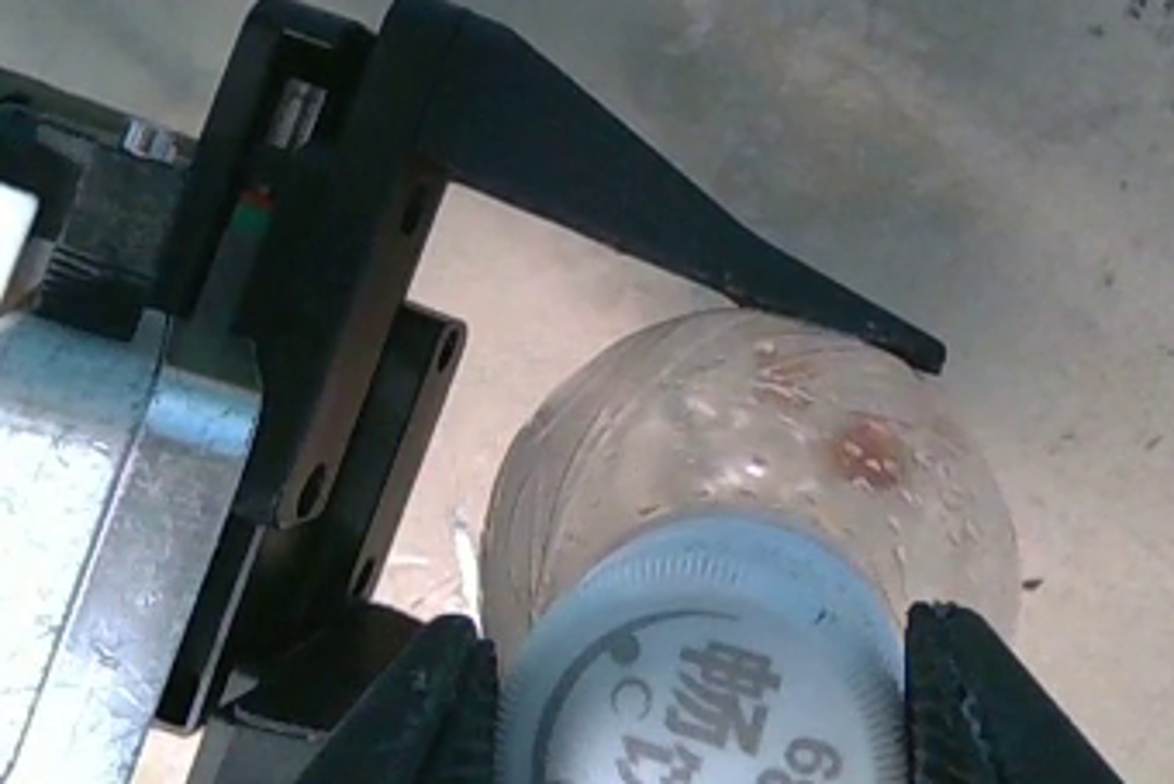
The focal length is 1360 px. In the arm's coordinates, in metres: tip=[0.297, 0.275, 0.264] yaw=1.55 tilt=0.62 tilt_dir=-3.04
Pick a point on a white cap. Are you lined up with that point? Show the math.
White cap: pixel (702, 747)
Where the gripper would land, going straight down: (705, 681)
Error right in the image ≈ 0.000 m
Error up in the image ≈ -0.004 m
Image right, in the arm's axes = (cos(yaw), sin(yaw)) = (cos(1.55), sin(1.55)) = (0.021, 1.000)
Image up, in the arm's axes = (-sin(yaw), cos(yaw)) = (-1.000, 0.021)
Move = error right × image right + error up × image up = 0.000 × (0.021, 1.000) + (-0.004) × (-1.000, 0.021) = (0.004, 0.000) m
New position = tip + move = (0.297, 0.275) + (0.004, 0.000) = (0.301, 0.275) m
Distance to move = √(0.004² + 0.000²) = 0.004 m
Lined up (within 0.02 m)? 0.004 < 0.02, so yes
